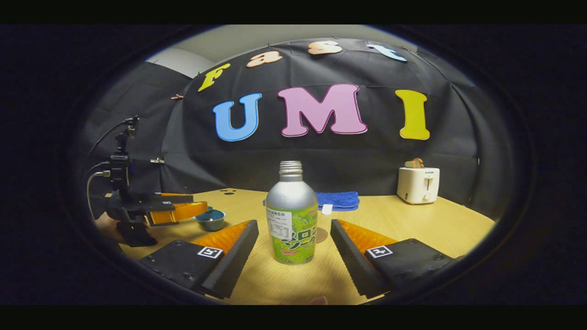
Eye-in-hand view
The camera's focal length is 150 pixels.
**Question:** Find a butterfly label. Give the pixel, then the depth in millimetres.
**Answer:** not in frame

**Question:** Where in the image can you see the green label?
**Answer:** [291, 215]

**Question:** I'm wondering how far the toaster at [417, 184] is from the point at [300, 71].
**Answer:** 743 millimetres

